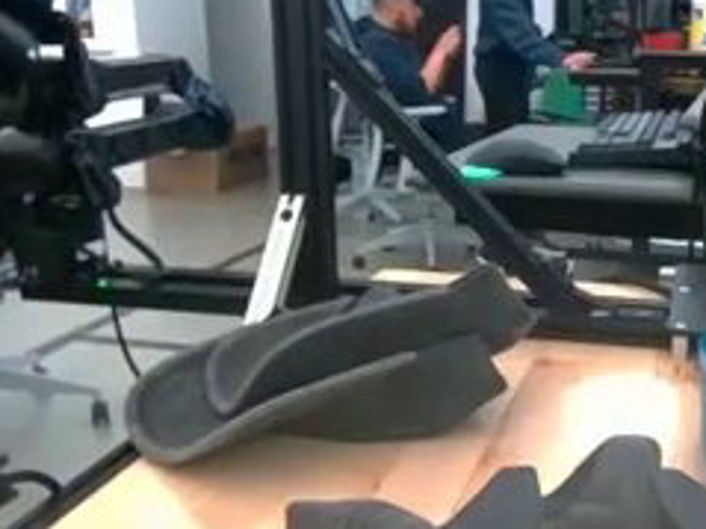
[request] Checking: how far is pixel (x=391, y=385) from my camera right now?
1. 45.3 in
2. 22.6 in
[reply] 2
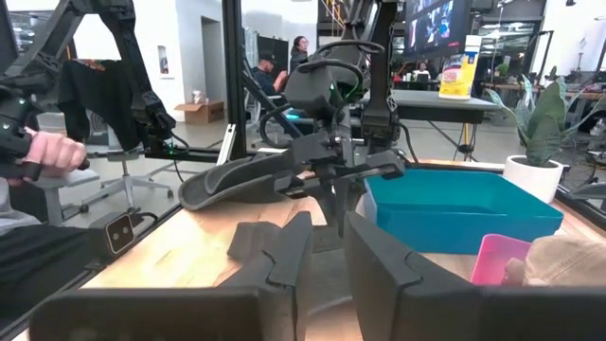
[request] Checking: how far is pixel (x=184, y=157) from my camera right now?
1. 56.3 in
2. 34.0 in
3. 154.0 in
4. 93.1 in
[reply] 2
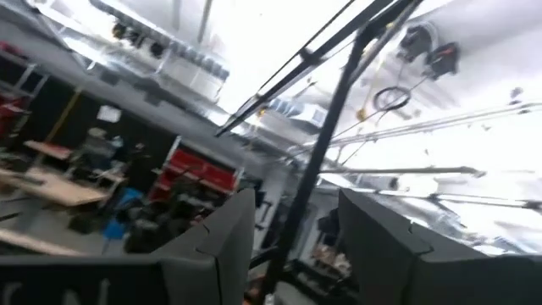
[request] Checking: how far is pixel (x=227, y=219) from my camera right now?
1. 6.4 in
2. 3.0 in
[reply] 2
